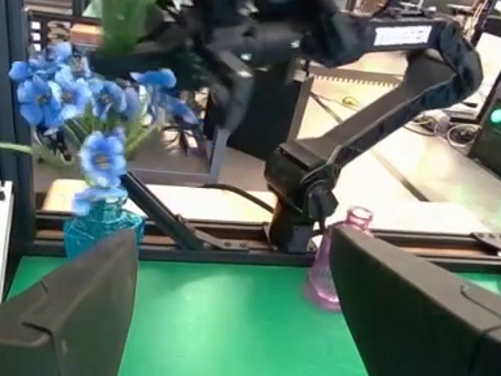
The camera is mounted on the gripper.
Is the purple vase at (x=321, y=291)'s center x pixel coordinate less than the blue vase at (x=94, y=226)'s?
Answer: No
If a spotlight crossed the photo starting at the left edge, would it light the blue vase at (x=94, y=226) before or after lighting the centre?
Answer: Before
